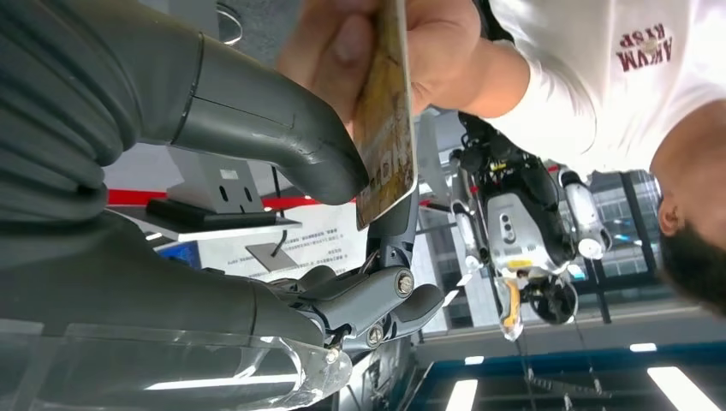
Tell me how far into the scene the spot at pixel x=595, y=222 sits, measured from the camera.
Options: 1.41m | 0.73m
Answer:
1.41m
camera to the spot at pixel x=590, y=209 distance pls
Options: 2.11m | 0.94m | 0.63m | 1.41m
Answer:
1.41m
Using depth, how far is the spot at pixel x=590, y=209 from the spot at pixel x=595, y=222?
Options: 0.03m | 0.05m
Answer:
0.05m
